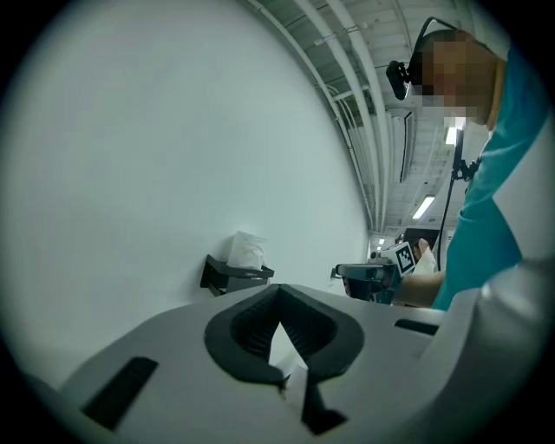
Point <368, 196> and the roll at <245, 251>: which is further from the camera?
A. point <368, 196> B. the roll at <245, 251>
A
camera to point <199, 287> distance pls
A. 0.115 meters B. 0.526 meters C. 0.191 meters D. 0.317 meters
D
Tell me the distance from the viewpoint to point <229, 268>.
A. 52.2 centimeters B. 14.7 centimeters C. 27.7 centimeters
C
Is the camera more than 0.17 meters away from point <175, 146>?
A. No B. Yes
B
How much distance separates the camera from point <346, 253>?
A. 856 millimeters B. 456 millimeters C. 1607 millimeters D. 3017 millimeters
C
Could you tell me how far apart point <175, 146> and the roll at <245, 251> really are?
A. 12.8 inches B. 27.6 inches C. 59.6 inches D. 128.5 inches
A
